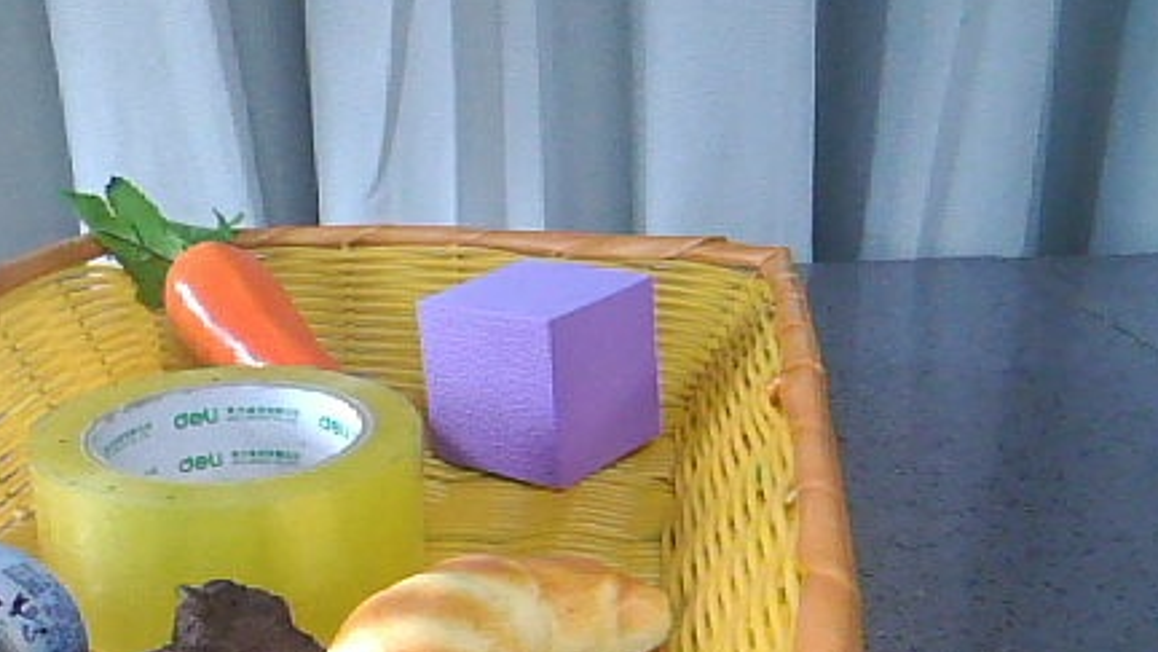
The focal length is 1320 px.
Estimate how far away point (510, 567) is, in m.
0.319
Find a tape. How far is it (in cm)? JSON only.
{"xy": [132, 489], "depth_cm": 33.6}
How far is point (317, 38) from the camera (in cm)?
69.7
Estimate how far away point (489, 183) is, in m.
0.732
